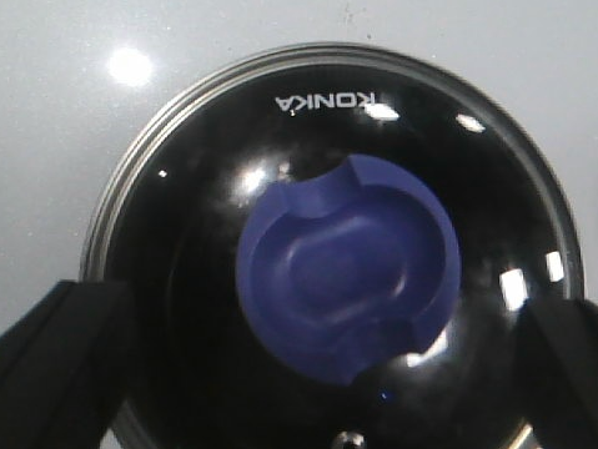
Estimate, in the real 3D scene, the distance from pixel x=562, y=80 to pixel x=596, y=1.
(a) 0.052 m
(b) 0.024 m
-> (a) 0.052 m
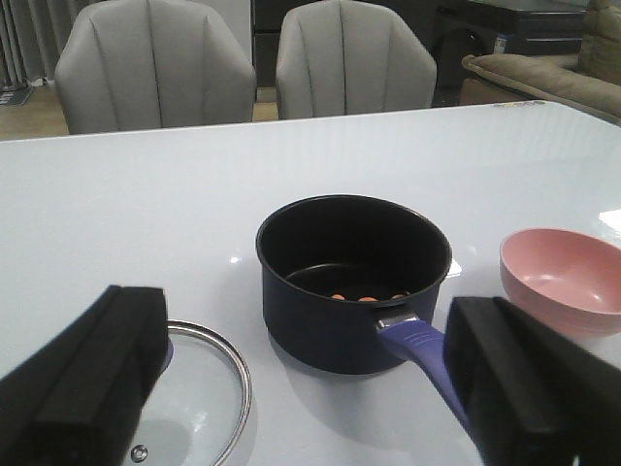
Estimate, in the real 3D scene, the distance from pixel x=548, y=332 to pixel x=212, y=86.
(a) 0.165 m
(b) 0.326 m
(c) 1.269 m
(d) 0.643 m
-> (c) 1.269 m
